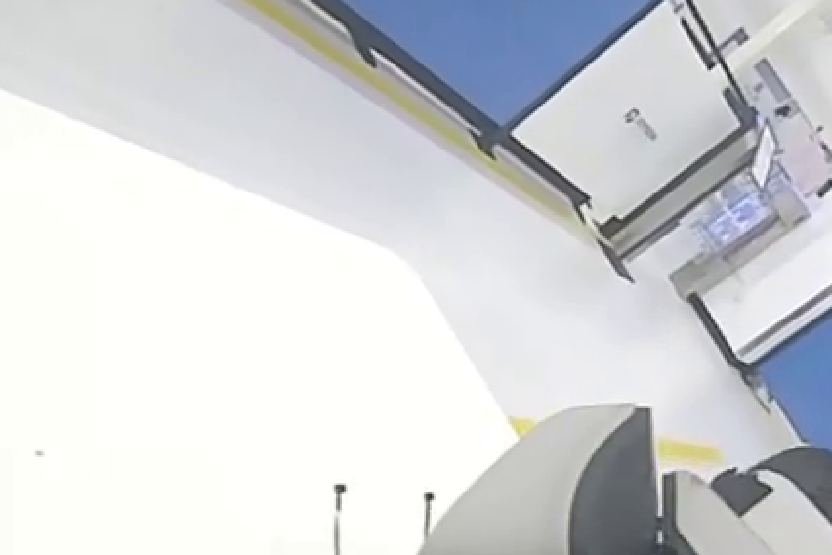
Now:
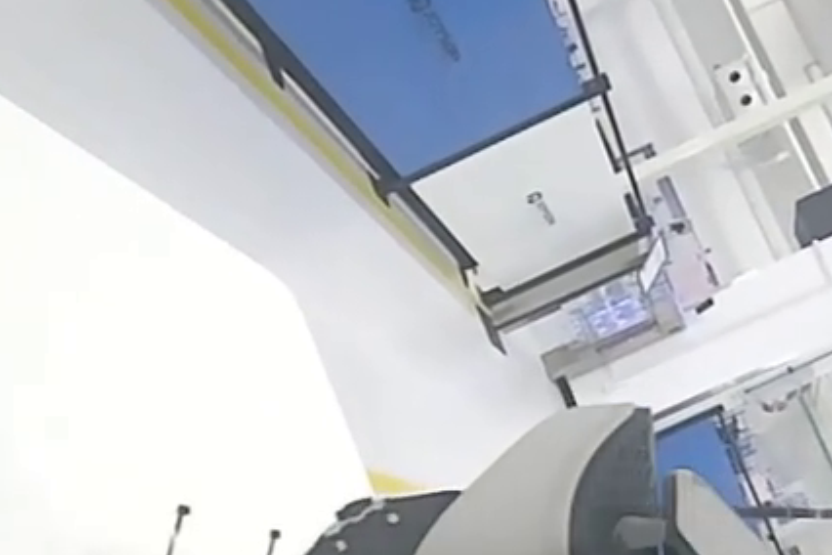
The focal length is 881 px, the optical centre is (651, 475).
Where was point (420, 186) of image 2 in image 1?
[520, 132]
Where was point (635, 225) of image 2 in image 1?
[739, 120]
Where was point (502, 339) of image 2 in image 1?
[627, 267]
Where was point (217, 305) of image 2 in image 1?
[339, 288]
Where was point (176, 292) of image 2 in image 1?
[298, 282]
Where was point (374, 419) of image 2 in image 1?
[511, 370]
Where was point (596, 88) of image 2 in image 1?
out of view
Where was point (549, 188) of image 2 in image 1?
[645, 102]
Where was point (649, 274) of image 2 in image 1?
[762, 168]
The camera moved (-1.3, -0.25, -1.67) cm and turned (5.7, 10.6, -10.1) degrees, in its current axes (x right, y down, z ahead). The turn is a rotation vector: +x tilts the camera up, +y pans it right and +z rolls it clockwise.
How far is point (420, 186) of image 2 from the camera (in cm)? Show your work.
Match in image 1: (520, 132)
Lens distortion: small
With the camera's turn undone = (520, 132) rotated by (-5.7, -10.6, 10.1) degrees = (411, 186)
Shift in x = 411 - 420 = -9 px, too small to triangulate
Depth ≈ 312.4 cm
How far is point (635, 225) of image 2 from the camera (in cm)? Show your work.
Match in image 1: (739, 120)
Lens distortion: small
With the camera's turn undone = (739, 120) rotated by (-5.7, -10.6, 10.1) degrees = (627, 226)
Shift in x = 627 - 635 = -8 px, too small to triangulate
Depth ≈ 386.1 cm
